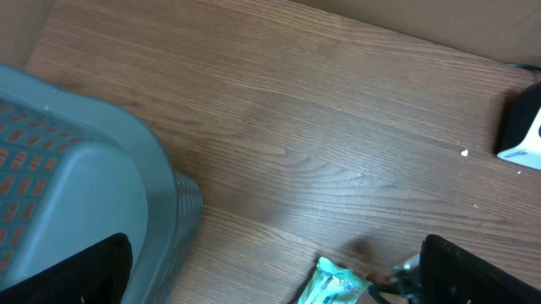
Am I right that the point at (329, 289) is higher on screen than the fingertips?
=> No.
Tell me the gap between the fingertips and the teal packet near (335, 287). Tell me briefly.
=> About 341 millimeters from the teal packet near (335, 287).
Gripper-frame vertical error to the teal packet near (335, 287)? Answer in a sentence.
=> It's 268 millimeters down in the gripper's frame.
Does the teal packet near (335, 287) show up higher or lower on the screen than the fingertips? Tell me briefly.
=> The teal packet near (335, 287) is lower in the picture.
